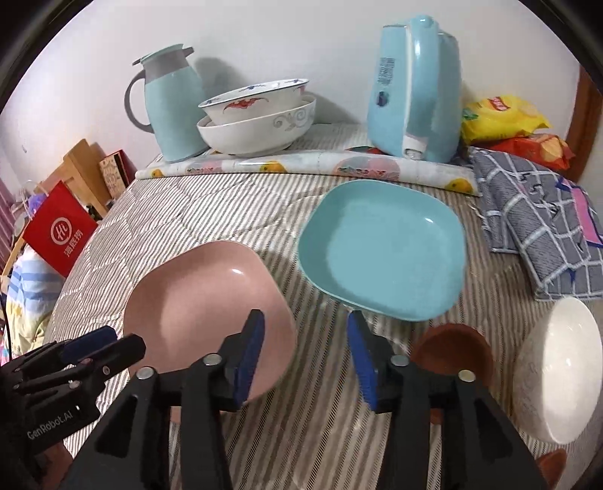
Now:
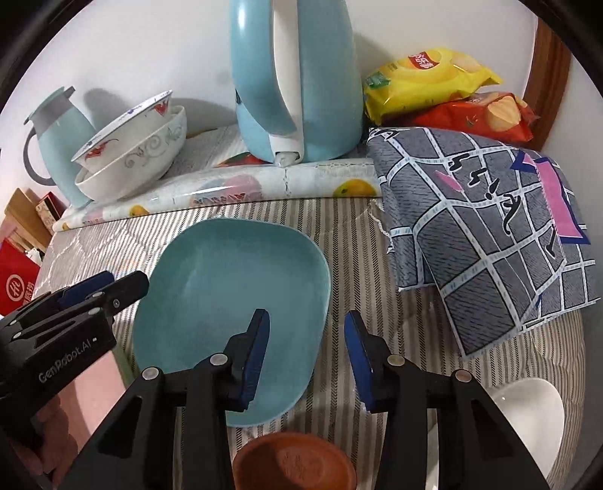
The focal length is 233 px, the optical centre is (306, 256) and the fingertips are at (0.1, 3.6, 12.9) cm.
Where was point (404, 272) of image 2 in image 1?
[497, 238]
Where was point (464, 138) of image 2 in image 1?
[527, 163]
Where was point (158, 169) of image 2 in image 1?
[290, 140]
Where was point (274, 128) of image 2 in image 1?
[414, 130]
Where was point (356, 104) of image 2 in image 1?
[458, 129]
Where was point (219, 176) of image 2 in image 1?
[363, 154]
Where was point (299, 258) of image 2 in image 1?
[438, 221]
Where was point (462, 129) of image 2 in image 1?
[524, 157]
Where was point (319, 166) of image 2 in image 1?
[438, 165]
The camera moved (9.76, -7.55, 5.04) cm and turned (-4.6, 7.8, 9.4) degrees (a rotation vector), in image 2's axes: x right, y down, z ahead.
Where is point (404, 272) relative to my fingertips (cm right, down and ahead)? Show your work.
Match in image 1: (497, 238)
Lens distortion: too large to triangulate
Depth ≈ 15.4 cm
Right of the camera ≈ 6.9 cm
Down from the camera ≈ 1.1 cm
Offset = (right, down, depth) - fingertips = (6.9, 1.1, 15.4) - (0.1, 3.6, 12.9) = (6.8, -2.5, 2.5) cm
Is that point where the fingertips would close? no
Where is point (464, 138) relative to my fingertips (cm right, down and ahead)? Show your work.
Match in image 1: (527, 163)
Lens distortion: too large to triangulate
Depth ≈ 14.5 cm
Right of the camera ≈ 13.5 cm
Down from the camera ≈ -10.1 cm
Offset = (right, down, depth) - fingertips = (13.5, -10.1, 14.5) - (0.1, 3.6, 12.9) = (13.4, -13.7, 1.6) cm
Is that point where the fingertips would close? no
